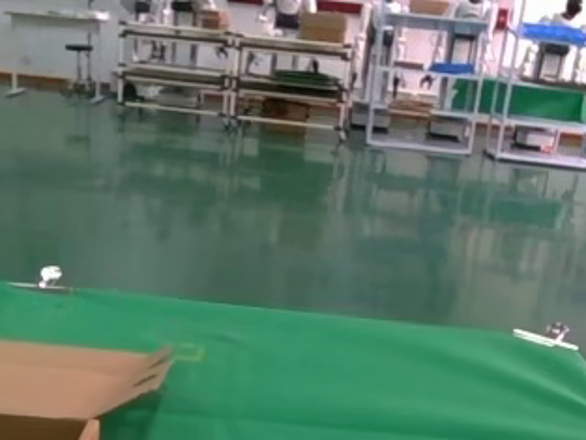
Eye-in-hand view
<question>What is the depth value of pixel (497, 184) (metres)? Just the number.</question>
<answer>5.04</answer>
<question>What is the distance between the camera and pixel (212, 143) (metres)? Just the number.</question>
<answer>5.28</answer>
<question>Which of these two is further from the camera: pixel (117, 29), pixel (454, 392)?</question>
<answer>pixel (117, 29)</answer>
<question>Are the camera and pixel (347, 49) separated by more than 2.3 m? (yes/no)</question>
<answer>Yes</answer>
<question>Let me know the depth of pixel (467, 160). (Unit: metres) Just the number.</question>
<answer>5.55</answer>
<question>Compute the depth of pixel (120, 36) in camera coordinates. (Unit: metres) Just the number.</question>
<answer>5.74</answer>
